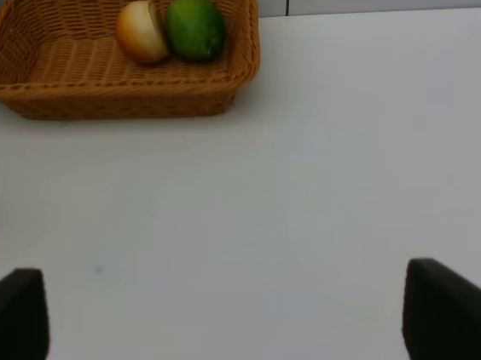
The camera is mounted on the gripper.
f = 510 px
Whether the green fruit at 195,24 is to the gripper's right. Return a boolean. false
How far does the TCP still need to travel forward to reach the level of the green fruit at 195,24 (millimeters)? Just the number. 436
